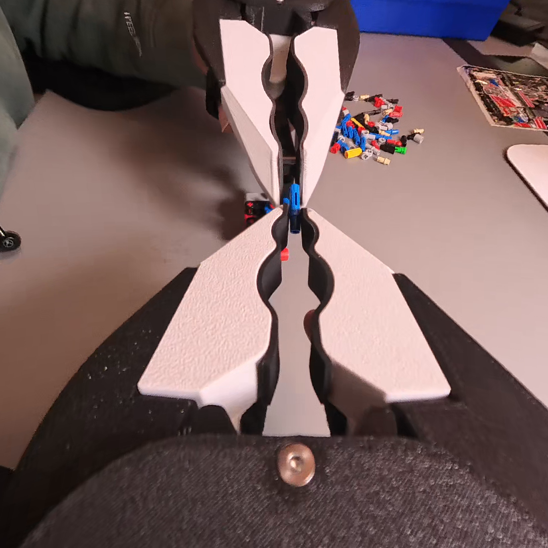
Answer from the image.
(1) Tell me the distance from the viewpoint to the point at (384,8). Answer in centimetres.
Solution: Its depth is about 46.3 cm.
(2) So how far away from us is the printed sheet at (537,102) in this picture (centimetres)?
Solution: It's 37.9 cm away.
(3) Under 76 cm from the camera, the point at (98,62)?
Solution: yes
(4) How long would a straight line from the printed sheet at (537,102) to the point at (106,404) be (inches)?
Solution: I get 22.0 in.
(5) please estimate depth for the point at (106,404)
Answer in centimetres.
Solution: Looks like 6.7 cm.
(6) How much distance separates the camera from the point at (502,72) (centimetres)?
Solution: It's 42.7 cm away.
